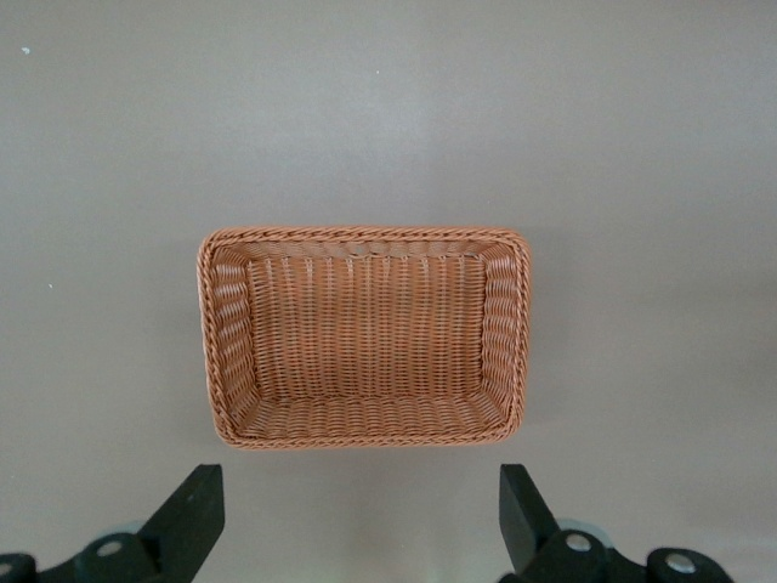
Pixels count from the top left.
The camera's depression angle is 78 degrees.
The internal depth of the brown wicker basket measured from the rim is 5.8 centimetres.
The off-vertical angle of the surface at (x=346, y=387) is 86 degrees.
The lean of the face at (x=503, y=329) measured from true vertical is 22 degrees.
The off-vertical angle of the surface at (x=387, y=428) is 23 degrees.
